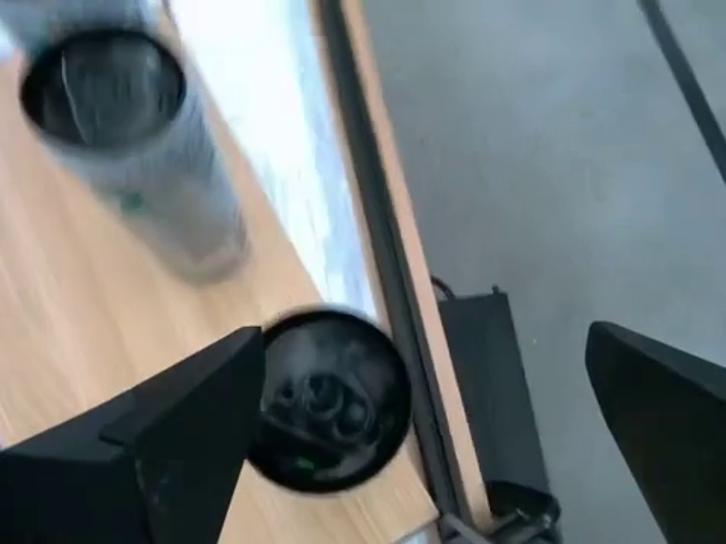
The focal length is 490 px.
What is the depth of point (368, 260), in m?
0.367
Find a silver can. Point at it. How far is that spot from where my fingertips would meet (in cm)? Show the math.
Where the fingertips would meet: pixel (421, 356), depth ≈ 10.9 cm
Silver can: pixel (112, 100), depth ≈ 16.5 cm
Forward = object depth − fingertip depth = 16.5 − 10.9 = 5.6 cm
Right of the fingertips ≈ -9.9 cm
Down from the fingertips ≈ -7.7 cm
Total distance = √(forward² + right² + down²) = √(5.6² + (-9.9)² + (-7.7)²) = 13.7 cm
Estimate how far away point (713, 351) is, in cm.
127.3
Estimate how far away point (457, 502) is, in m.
0.313
